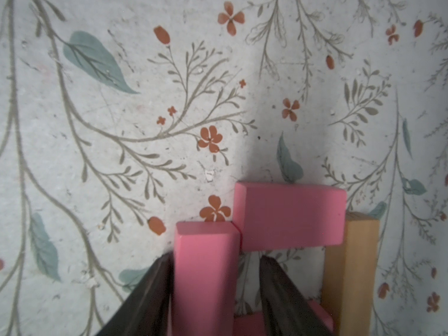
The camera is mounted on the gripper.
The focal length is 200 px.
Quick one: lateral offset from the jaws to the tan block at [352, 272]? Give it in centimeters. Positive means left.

-7.6

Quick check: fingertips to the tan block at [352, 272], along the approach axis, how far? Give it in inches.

0.5

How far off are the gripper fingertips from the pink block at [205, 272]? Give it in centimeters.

1.3

